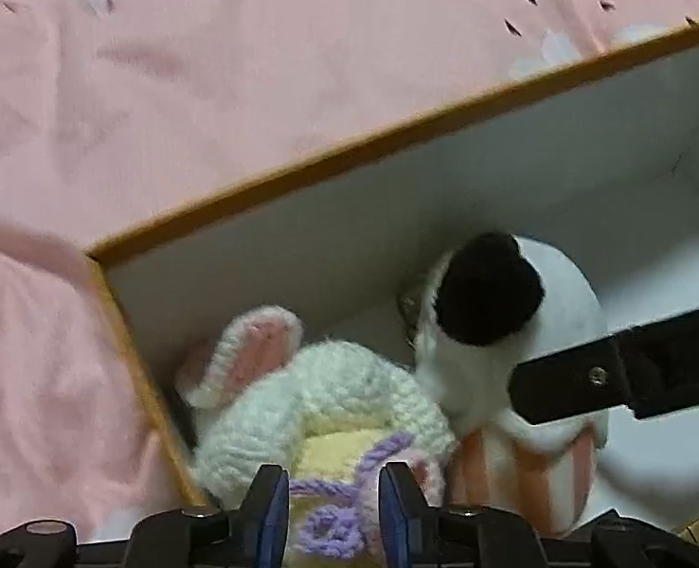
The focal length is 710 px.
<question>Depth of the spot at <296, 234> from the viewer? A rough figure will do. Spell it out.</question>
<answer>Two hundred thirty-seven millimetres.</answer>
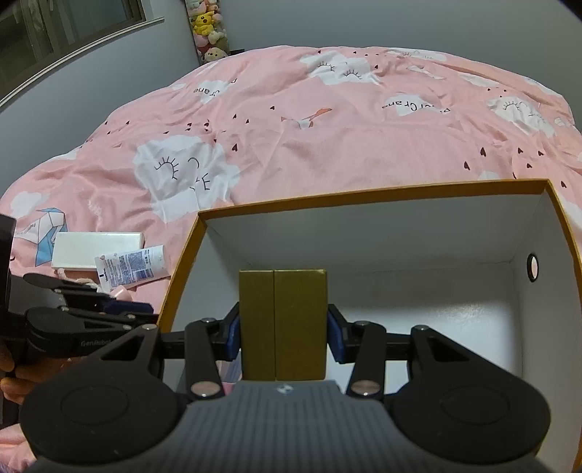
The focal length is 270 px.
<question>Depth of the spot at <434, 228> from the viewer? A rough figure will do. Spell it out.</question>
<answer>One hundred ninety-four millimetres.</answer>
